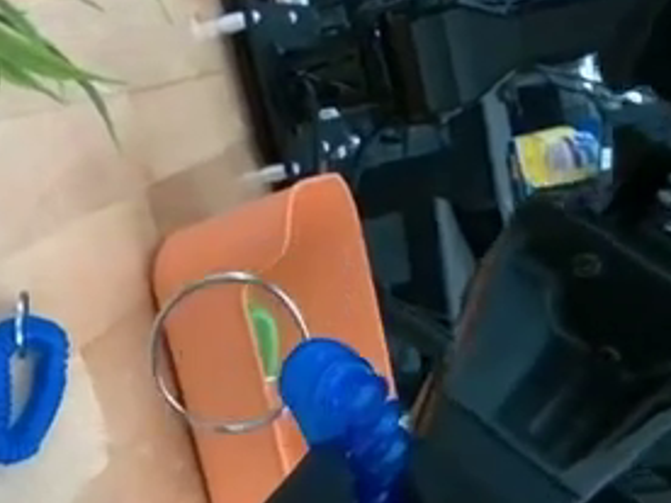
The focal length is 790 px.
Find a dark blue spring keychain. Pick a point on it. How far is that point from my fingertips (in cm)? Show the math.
Where the fingertips would meet: at (342, 475), depth ≈ 11.0 cm
Dark blue spring keychain: at (27, 336), depth ≈ 28.1 cm
Forward = object depth − fingertip depth = 28.1 − 11.0 = 17.1 cm
Right of the fingertips ≈ -9.6 cm
Down from the fingertips ≈ -1.9 cm
Total distance = √(forward² + right² + down²) = √(17.1² + (-9.6)² + (-1.9)²) = 19.7 cm
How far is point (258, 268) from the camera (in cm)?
35.4
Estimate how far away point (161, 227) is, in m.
0.409
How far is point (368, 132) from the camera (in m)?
0.583
